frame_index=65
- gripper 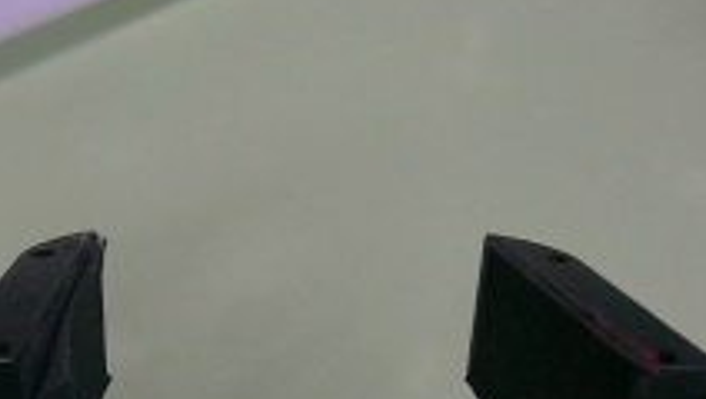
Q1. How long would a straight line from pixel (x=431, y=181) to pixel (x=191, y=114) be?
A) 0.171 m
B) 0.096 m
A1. B)

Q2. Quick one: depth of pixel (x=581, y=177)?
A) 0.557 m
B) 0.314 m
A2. B)

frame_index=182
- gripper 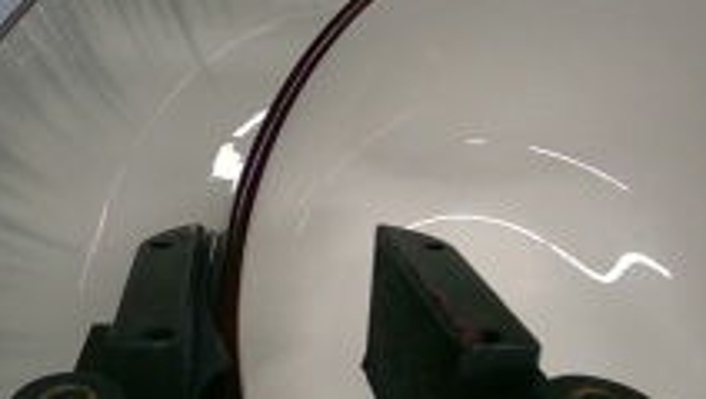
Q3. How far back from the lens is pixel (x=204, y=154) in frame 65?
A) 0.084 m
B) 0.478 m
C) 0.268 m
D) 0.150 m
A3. C)

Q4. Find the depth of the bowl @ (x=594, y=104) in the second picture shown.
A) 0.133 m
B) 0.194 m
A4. B)

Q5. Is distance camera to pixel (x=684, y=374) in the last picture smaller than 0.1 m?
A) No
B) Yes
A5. A)

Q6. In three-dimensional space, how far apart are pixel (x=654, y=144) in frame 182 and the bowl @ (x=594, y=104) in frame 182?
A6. 0.020 m

